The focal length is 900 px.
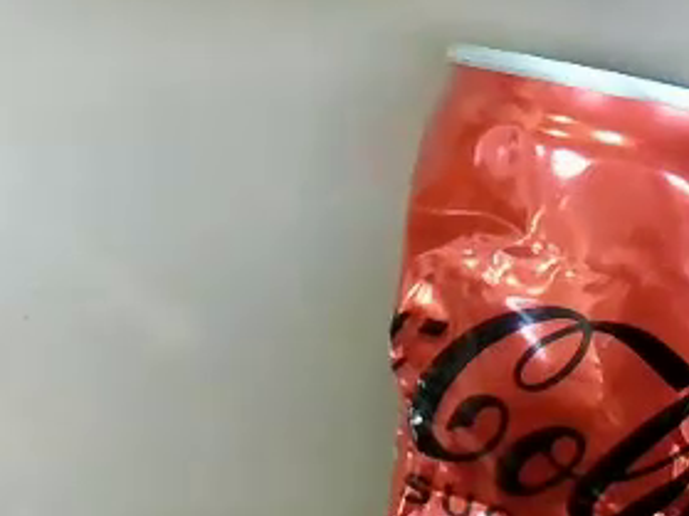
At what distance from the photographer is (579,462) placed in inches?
3.84

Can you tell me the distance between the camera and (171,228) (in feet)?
0.459

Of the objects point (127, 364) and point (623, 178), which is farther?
point (127, 364)

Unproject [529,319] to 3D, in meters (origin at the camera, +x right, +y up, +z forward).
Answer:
(0.020, -0.007, 0.097)

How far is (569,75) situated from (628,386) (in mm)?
36

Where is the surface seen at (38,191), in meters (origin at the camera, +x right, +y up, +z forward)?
(-0.050, 0.011, 0.140)

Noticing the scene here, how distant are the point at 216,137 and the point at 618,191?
6.7 centimetres

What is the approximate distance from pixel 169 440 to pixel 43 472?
0.025m

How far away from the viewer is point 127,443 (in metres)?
0.146

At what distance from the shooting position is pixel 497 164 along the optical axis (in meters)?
0.099

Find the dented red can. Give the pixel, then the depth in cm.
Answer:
(586, 467), 9.7 cm

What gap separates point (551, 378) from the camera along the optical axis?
97 millimetres

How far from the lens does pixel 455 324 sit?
0.101 meters

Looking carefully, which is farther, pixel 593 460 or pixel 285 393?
pixel 285 393

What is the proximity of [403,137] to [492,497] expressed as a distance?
0.193 ft

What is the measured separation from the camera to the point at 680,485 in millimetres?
97

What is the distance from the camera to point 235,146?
13.7 centimetres
